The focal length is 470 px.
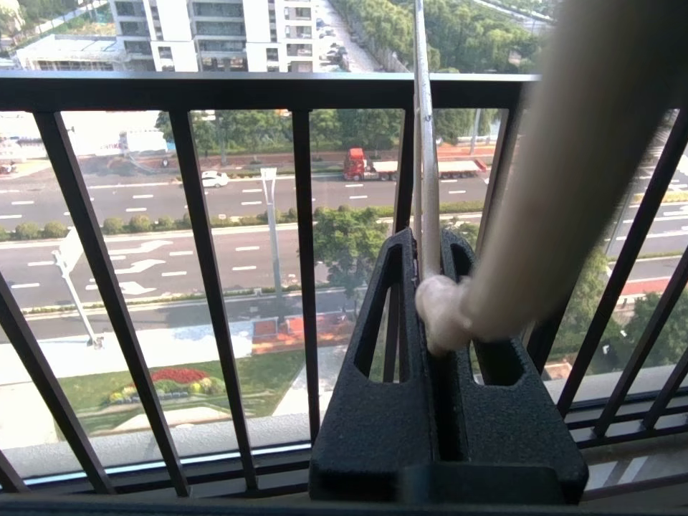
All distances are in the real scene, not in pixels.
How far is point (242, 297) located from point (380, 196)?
220 millimetres

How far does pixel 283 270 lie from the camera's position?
0.599 metres

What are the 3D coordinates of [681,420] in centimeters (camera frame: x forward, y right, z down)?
(88.2, 69.1, 33.2)

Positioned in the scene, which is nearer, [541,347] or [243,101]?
[243,101]

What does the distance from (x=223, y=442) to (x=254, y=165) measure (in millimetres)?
506

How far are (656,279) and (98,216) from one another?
0.791 metres

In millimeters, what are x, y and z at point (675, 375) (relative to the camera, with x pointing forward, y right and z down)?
(819, 627, 223)

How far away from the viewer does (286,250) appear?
1.914 feet

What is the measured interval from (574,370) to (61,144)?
0.775 m

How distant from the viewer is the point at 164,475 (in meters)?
0.793

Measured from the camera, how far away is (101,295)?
0.558 meters

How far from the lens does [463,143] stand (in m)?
0.528

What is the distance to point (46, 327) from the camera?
1.956ft

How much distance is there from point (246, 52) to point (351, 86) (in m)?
0.141

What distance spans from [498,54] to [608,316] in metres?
0.430

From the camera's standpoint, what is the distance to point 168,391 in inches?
27.43

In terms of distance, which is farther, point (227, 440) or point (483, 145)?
point (227, 440)

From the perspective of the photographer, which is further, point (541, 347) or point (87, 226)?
point (541, 347)

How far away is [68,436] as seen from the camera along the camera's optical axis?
2.224ft

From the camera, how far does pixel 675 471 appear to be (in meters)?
0.824

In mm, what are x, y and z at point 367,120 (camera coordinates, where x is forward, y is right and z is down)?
(491, 27, -144)
